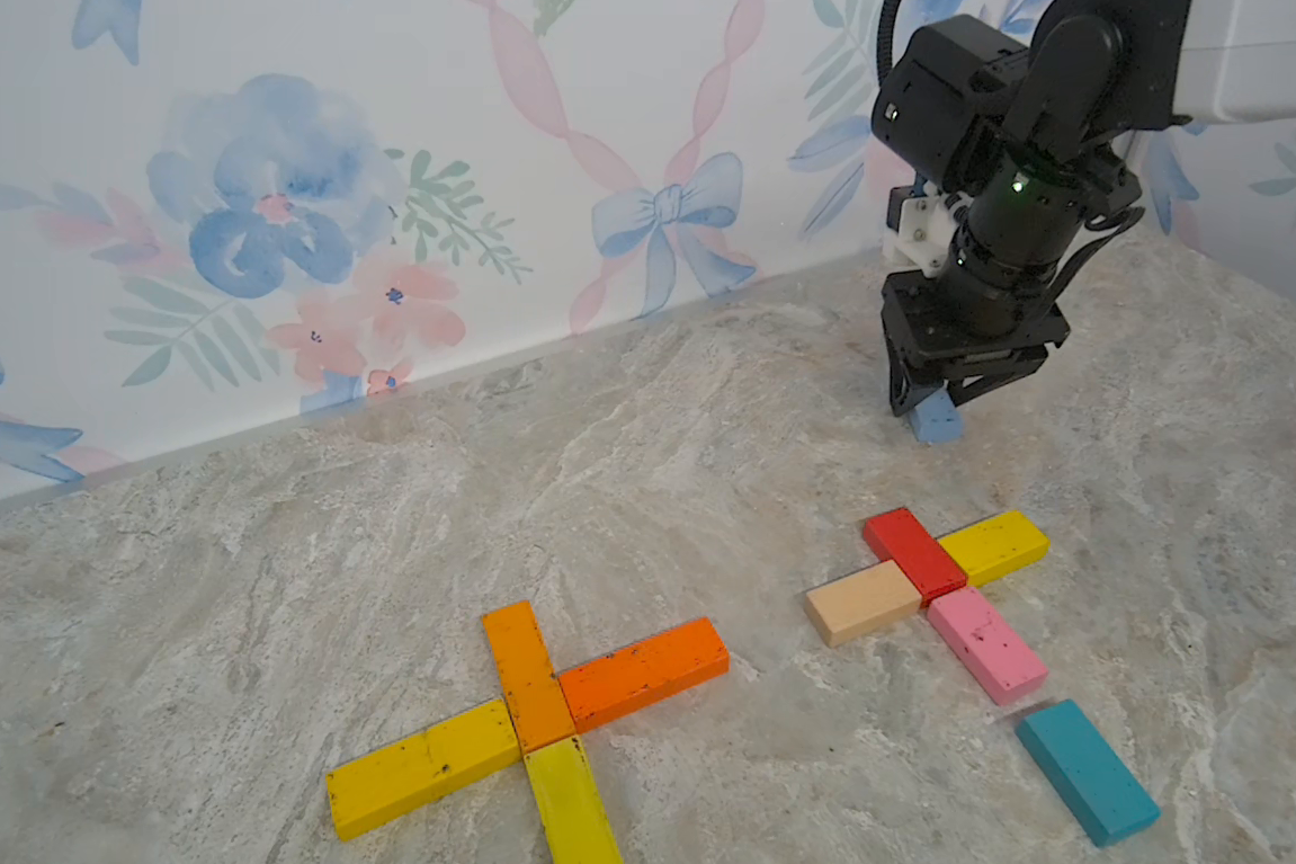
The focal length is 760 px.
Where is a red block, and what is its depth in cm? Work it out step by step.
Position in the image: (900, 537)
Edges: (879, 516), (946, 592)
Size in the image = √((946 - 879)² + (592 - 516)²) = 101 px
Real size ≈ 5.8 cm
Depth = focal length × real size / size in the image = 760 × 5.8 / 101 = 43.6 cm
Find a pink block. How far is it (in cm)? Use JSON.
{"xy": [997, 655], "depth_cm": 40.1}
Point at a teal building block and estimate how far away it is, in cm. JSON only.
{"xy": [1064, 744], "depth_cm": 36.5}
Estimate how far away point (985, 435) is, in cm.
54.1
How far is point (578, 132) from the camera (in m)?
0.581
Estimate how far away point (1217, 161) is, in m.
0.723
